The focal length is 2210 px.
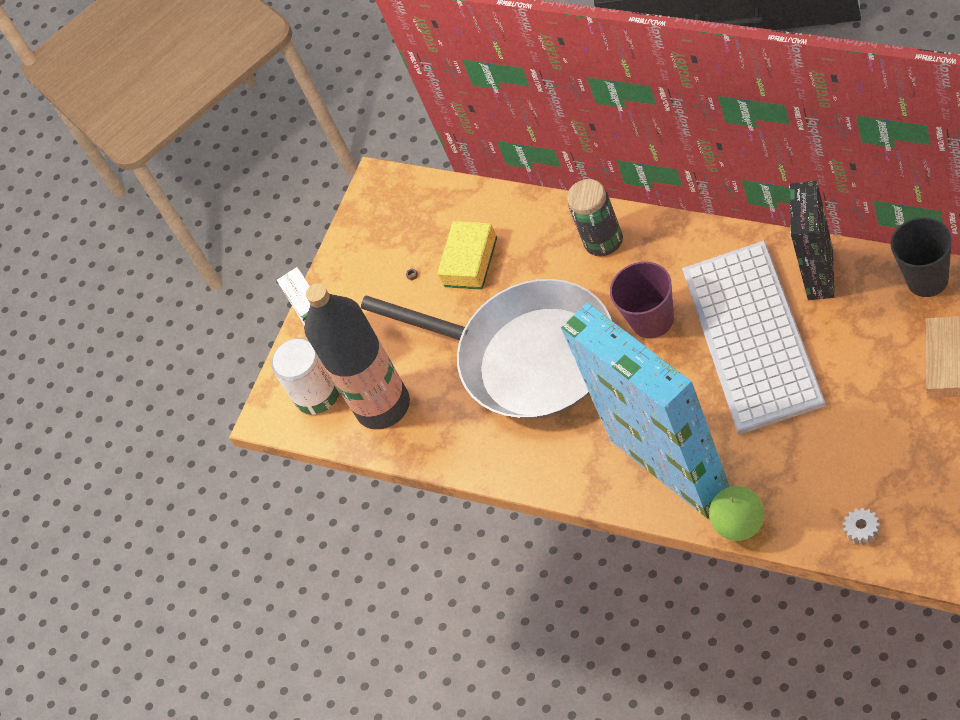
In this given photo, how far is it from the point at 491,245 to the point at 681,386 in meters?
0.660

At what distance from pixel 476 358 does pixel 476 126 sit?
0.619 metres

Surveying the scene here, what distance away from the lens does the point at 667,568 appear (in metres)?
4.012

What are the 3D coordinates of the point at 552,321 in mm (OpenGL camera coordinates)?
(109, 58, -3335)

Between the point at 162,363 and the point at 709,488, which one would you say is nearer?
the point at 709,488

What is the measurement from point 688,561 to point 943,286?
997 mm

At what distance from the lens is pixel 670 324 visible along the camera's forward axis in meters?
3.269

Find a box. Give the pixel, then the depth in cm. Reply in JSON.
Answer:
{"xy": [647, 408], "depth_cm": 290.8}

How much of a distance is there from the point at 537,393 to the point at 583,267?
0.229 meters

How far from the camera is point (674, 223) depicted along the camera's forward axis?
11.074 feet

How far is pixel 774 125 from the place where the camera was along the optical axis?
3.464 meters

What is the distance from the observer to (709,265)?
129.80 inches

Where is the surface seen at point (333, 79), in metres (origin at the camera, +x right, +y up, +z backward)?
(-0.321, 0.615, -4.856)

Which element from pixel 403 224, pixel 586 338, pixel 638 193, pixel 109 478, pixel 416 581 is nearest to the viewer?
pixel 586 338

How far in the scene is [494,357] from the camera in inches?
131.04

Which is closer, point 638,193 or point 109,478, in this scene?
point 638,193

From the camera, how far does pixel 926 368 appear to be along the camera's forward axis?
10.166ft

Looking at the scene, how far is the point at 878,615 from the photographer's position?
385.6cm

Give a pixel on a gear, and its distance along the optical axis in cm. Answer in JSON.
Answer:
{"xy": [859, 520], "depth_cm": 301.7}
